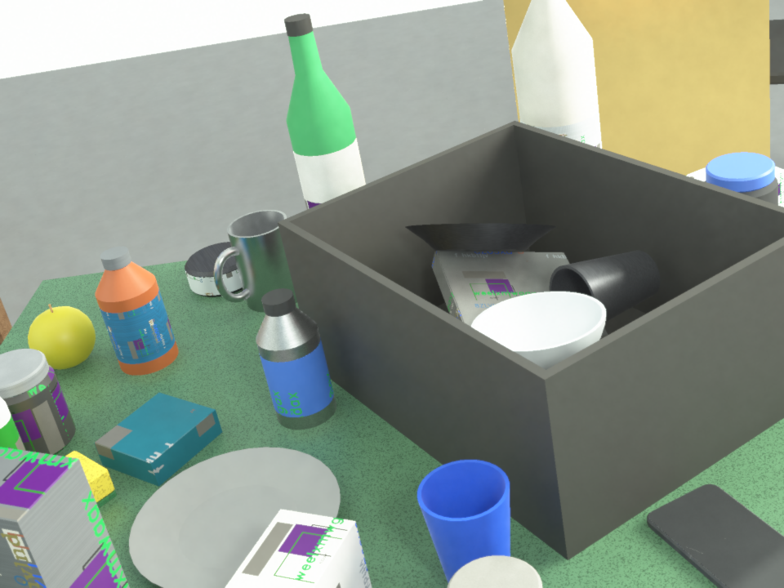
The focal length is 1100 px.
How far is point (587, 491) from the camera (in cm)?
83.6
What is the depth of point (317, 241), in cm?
102.4
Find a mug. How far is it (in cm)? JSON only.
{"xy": [256, 258], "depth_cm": 124.3}
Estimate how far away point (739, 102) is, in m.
2.506
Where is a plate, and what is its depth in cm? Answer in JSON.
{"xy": [224, 514], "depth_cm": 96.5}
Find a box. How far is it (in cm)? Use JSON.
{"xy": [158, 438], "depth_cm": 104.0}
